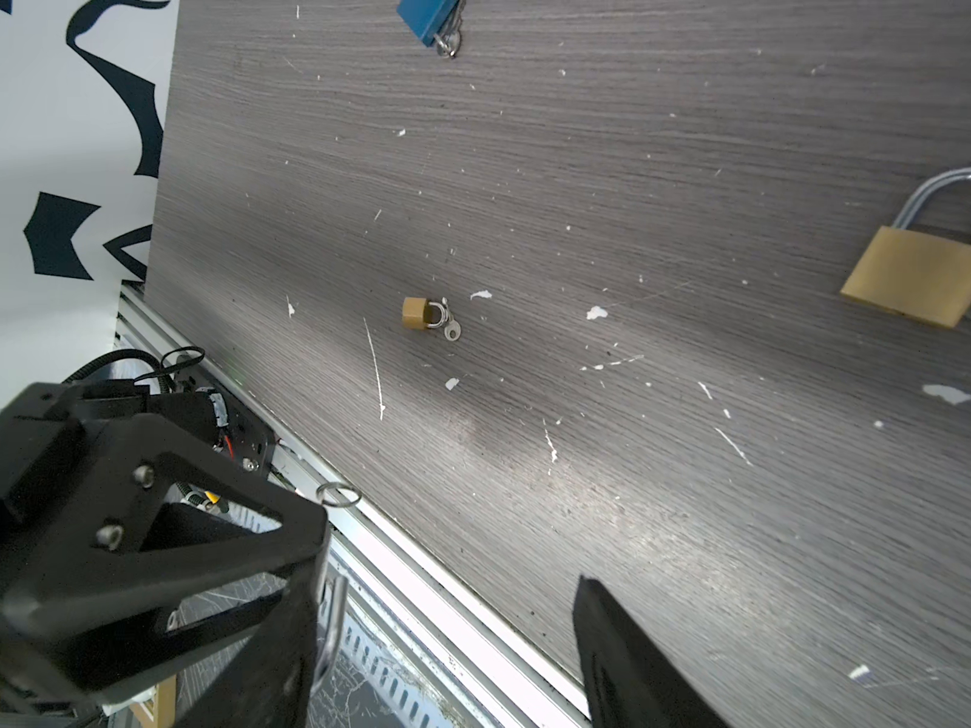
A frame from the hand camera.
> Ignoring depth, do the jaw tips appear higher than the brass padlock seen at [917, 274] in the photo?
no
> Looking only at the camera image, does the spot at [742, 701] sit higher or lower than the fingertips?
lower
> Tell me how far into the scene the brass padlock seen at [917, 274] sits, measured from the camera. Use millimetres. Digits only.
154
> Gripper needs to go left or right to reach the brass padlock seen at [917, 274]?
right
